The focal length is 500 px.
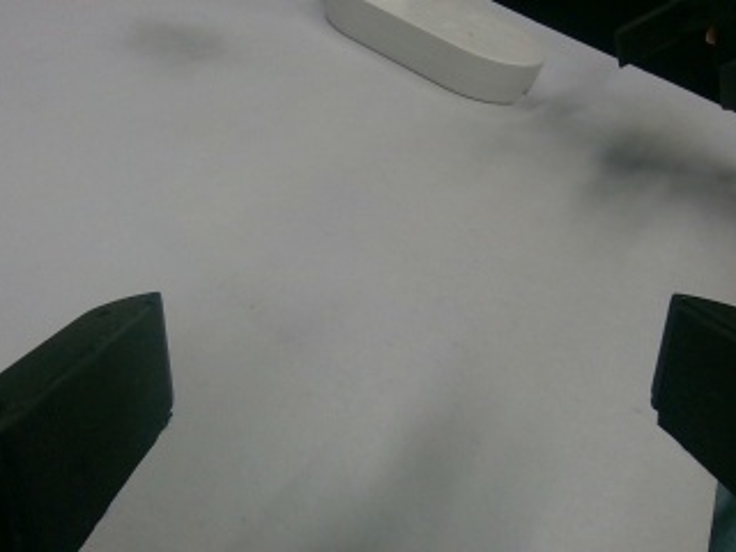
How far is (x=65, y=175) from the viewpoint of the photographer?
0.674ft

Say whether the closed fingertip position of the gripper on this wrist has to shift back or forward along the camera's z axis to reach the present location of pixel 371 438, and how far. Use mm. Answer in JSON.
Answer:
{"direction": "forward", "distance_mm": 46}

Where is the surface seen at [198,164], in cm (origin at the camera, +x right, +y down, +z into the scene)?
(-7.9, -5.2, 23.2)

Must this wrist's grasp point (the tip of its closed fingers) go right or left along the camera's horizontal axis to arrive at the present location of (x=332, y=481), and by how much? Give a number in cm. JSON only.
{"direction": "left", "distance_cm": 2.0}

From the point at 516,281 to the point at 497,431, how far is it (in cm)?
8.0

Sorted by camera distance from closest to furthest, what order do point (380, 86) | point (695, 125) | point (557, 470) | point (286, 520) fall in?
point (286, 520) → point (557, 470) → point (380, 86) → point (695, 125)

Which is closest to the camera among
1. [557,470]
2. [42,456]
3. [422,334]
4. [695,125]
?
[42,456]

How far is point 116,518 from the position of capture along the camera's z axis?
126 millimetres

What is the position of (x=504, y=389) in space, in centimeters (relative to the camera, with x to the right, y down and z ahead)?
(5.1, 4.2, 18.6)

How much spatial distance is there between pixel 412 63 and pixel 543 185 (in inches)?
5.47

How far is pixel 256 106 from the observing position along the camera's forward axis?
280 mm

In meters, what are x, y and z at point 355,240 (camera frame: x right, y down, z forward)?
(-0.006, -0.016, 0.222)

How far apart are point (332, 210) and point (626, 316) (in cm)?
14.7

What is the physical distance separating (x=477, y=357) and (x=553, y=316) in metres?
0.050

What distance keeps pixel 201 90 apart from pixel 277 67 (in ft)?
0.202

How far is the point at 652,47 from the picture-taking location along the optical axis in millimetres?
326

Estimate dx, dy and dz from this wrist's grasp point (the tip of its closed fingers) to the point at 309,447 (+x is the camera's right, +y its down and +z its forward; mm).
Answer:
(-27, 45, 39)

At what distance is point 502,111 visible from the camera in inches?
14.06

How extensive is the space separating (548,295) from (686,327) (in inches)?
6.10

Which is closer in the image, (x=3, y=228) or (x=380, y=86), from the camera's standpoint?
(x=3, y=228)

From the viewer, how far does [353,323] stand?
0.190 metres

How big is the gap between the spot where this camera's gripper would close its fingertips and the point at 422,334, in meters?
0.083

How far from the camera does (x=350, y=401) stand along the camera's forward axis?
0.546 feet

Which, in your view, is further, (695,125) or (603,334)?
(695,125)

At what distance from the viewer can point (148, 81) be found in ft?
0.887

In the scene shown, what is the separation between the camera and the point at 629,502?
16.6 cm

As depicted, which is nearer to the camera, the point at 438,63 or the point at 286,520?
the point at 286,520
